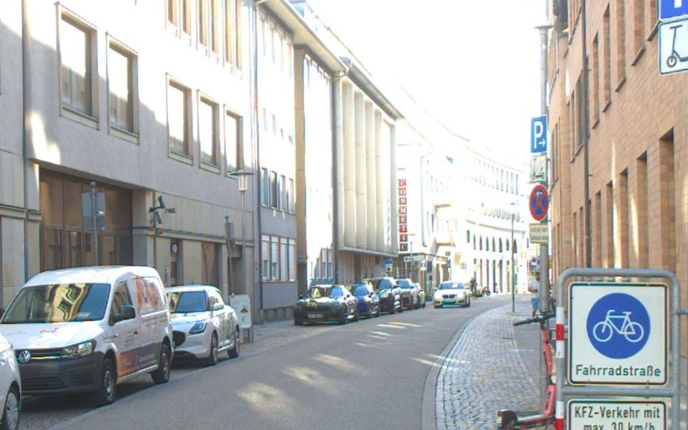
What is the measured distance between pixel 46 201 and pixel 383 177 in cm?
4960

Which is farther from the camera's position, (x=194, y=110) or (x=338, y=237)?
(x=338, y=237)

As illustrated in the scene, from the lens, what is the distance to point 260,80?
141 feet

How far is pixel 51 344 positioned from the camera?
14416 mm

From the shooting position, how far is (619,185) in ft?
80.8

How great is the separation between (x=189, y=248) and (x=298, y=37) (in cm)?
1899

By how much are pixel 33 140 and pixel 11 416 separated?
37.6 ft

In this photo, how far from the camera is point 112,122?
88.3 feet

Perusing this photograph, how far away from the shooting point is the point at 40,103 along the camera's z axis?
2269 cm

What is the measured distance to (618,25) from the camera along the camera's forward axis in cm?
2486

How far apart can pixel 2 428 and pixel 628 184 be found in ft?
53.1

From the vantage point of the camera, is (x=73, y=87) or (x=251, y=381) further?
(x=73, y=87)

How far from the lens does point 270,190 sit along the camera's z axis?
145 feet

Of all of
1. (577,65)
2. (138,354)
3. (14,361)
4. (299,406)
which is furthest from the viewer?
(577,65)

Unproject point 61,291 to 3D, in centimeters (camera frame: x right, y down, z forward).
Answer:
(-443, 114, 1773)

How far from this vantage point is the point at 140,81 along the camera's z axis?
1153 inches

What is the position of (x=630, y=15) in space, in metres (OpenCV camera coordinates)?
(5.43, -3.61, 22.72)

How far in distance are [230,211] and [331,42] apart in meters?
24.5

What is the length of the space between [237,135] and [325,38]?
1857 centimetres

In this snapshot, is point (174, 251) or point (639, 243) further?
point (174, 251)

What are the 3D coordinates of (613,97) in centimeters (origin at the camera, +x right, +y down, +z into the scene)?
(582, -241, 2578)

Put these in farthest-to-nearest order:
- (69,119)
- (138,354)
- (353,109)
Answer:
1. (353,109)
2. (69,119)
3. (138,354)

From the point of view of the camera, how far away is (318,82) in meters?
54.8
